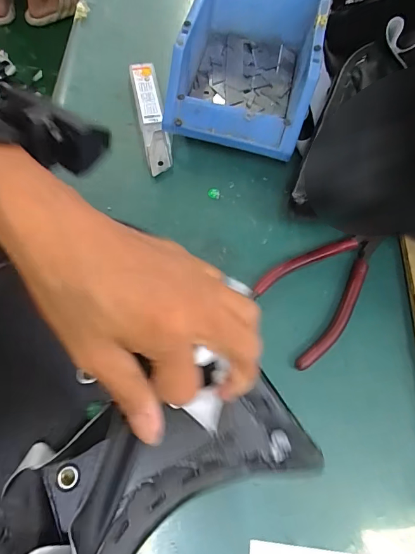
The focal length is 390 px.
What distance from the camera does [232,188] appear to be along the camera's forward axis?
343mm

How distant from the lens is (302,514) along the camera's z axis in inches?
10.37

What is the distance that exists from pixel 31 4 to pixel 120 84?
1254 millimetres

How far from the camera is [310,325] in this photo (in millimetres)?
303

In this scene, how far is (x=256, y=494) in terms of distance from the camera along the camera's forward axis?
0.263 meters

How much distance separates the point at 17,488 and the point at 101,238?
14.0 cm

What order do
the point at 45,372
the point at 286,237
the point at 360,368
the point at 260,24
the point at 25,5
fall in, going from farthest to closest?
the point at 25,5 → the point at 45,372 → the point at 260,24 → the point at 286,237 → the point at 360,368

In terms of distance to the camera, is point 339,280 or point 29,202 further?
point 339,280

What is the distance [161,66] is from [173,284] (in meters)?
0.296

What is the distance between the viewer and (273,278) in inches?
12.18

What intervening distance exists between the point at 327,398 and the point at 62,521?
0.185 metres

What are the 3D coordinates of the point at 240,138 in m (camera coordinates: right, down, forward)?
(0.028, -0.119, 0.325)

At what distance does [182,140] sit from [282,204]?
4.30 inches

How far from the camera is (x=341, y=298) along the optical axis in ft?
1.018

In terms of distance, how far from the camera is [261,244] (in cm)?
33.0

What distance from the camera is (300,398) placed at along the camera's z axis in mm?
290

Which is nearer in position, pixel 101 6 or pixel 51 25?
pixel 101 6

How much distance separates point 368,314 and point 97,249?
0.221 metres

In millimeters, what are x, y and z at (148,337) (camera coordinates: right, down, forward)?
(-26, 26, 173)

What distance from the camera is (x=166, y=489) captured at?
0.721 feet

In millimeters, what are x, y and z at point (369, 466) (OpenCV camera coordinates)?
(107, 124, 278)

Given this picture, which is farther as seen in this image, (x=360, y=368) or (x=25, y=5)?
(x=25, y=5)

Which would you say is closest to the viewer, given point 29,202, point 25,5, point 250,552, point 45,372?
point 29,202
